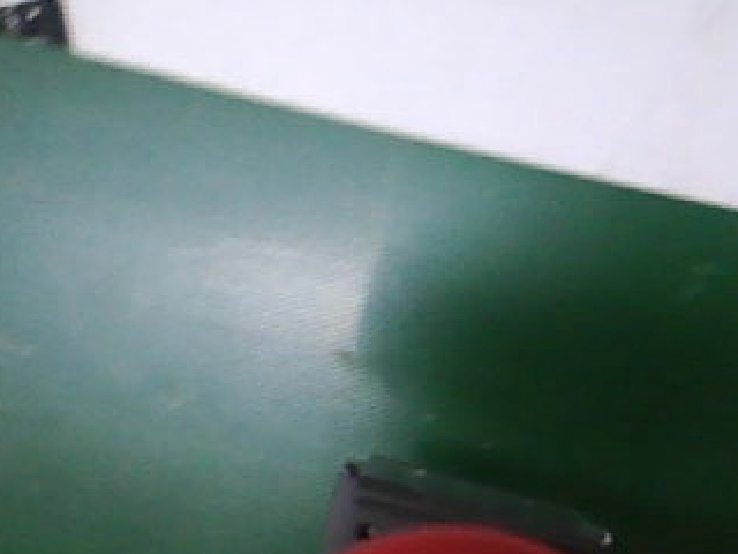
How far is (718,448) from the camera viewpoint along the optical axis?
0.187 meters

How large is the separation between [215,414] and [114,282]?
2.8cm

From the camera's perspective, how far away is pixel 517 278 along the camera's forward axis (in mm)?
191

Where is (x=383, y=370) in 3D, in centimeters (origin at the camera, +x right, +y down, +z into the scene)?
(0.3, 1.6, 19.2)

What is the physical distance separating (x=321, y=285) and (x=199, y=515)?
0.145 feet

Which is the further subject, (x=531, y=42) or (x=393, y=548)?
(x=531, y=42)

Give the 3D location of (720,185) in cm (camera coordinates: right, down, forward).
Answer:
(8.0, -2.1, 25.5)

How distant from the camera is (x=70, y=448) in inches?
7.70

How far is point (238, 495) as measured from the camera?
0.193m

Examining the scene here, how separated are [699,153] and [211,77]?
0.369 ft

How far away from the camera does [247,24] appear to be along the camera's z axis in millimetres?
266

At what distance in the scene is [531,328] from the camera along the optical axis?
190mm

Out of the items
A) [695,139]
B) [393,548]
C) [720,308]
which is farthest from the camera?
[695,139]

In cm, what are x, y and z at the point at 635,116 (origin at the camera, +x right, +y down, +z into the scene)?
(6.1, -3.6, 25.8)

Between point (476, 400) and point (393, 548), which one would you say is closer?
point (393, 548)

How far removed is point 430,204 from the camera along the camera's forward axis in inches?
7.57

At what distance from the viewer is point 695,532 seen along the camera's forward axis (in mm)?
186

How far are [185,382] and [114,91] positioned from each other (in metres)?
0.050

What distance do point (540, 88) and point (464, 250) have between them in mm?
82

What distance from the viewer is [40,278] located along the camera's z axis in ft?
0.648

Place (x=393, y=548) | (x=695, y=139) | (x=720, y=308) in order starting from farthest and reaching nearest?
1. (x=695, y=139)
2. (x=720, y=308)
3. (x=393, y=548)

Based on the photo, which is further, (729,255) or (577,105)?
(577,105)

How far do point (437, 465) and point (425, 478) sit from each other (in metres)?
0.047
